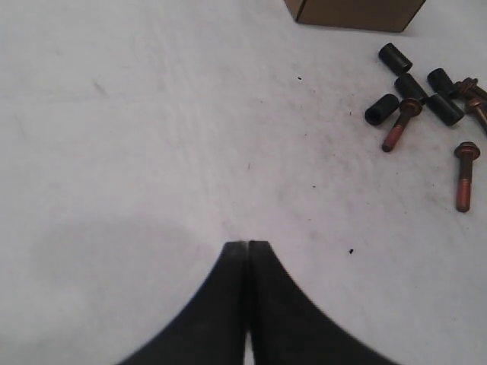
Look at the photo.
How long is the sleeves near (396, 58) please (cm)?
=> 3.5 cm.
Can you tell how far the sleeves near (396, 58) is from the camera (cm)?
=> 39.1 cm.
